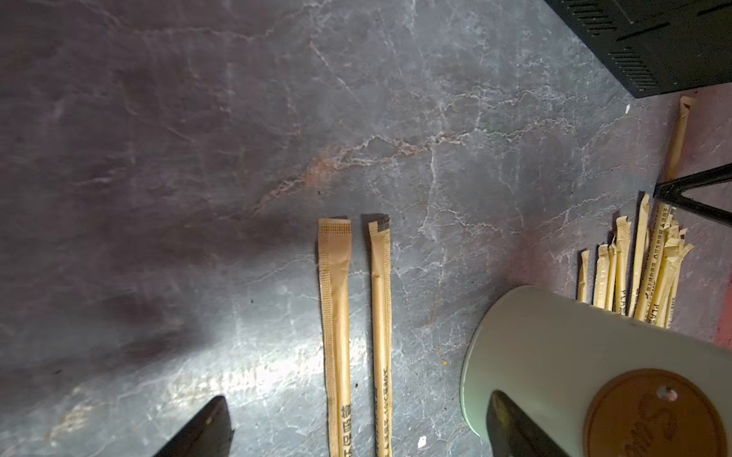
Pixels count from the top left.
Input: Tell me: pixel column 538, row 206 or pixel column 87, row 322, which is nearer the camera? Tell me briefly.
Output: Pixel column 87, row 322, I think.
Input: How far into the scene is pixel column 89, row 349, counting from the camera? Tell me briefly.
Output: Close to 94 mm.
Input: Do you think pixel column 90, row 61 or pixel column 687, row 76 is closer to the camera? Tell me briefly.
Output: Should be pixel column 90, row 61.
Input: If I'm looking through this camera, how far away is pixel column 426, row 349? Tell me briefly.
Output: Estimated at 173 mm.
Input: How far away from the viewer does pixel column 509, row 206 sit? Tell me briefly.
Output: Looks like 194 mm.
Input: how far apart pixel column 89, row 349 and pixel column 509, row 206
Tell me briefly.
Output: About 209 mm, straight-line.
